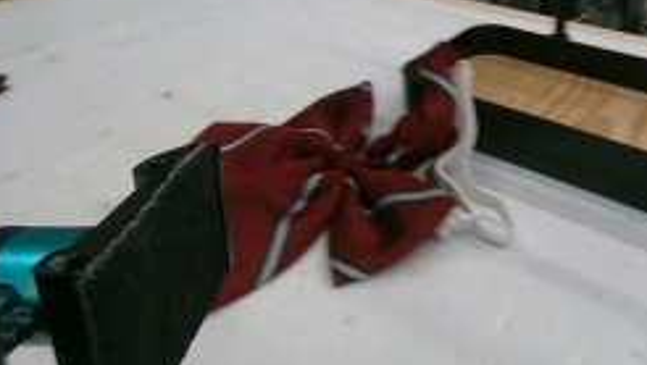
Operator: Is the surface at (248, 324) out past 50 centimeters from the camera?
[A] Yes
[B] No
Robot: B
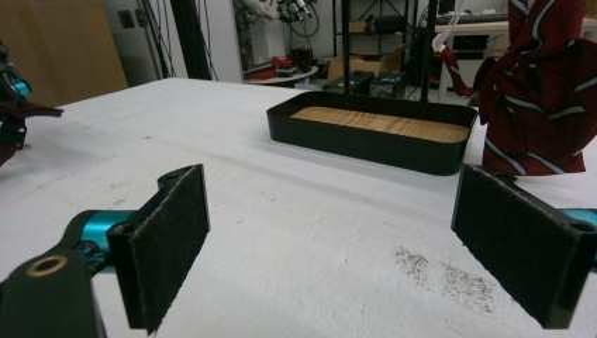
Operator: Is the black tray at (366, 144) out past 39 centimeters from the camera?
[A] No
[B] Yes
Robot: A
